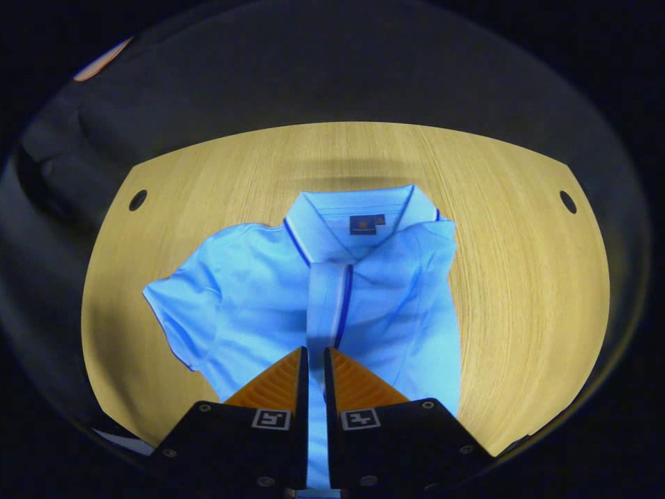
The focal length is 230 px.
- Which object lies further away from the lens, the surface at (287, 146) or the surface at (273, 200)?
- the surface at (287, 146)
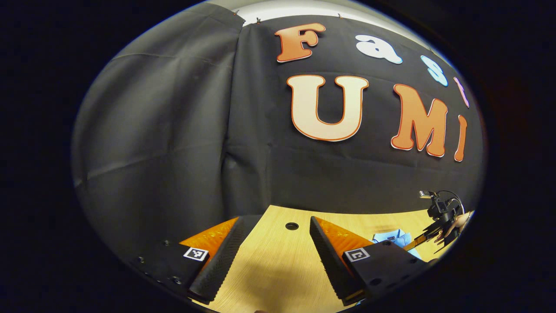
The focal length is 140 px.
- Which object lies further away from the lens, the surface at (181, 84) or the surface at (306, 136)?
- the surface at (306, 136)
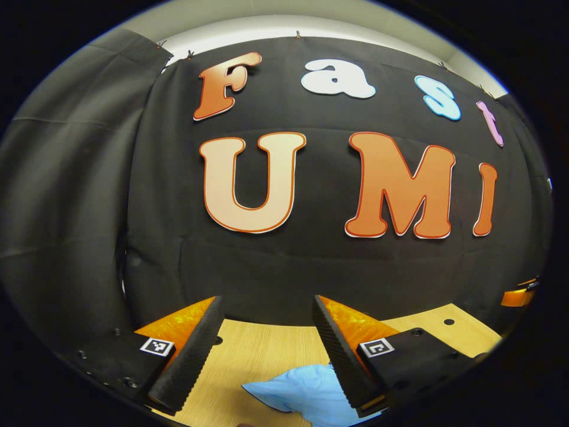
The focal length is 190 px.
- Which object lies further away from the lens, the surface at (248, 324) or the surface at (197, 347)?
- the surface at (248, 324)
